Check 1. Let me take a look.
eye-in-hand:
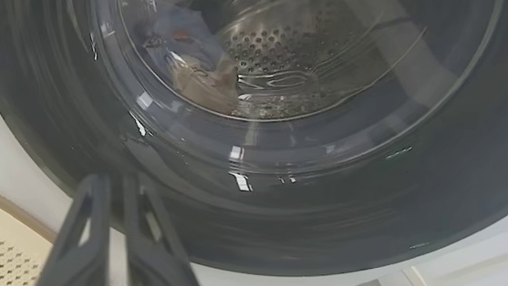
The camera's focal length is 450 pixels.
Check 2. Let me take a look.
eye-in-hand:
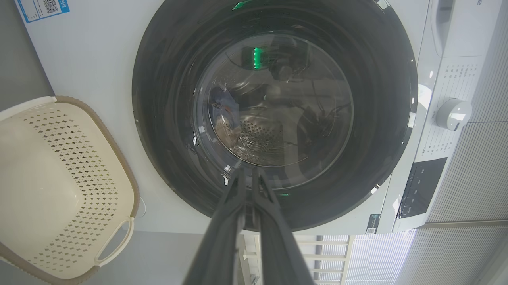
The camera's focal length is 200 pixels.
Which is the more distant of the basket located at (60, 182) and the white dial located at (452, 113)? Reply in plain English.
Between the white dial located at (452, 113) and the basket located at (60, 182), the one that lies farther from the camera is the basket.
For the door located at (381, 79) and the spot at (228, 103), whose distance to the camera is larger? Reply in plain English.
For the door located at (381, 79) versus the spot at (228, 103), the deeper object is the spot at (228, 103).
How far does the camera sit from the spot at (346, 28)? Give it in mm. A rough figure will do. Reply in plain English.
The z-distance from the camera to the spot at (346, 28) is 267 mm.
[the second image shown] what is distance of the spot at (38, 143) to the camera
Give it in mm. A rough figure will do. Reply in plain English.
The spot at (38, 143) appears at a camera distance of 355 mm.
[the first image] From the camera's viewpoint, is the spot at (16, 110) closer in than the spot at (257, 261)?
Yes
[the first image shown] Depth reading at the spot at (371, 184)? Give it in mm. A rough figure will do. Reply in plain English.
Looking through the camera, the spot at (371, 184) is about 398 mm away.
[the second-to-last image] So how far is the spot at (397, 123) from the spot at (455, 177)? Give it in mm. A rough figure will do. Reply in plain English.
Measured point to point, the spot at (397, 123) and the spot at (455, 177) are 56 mm apart.
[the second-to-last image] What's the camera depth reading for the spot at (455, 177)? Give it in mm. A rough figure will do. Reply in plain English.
The estimated depth of the spot at (455, 177) from the camera is 390 mm.
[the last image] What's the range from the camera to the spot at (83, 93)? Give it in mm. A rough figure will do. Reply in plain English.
From where the picture was taken, the spot at (83, 93) is about 367 mm away.
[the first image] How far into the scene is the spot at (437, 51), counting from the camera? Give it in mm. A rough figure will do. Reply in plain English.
The estimated depth of the spot at (437, 51) from the camera is 366 mm.
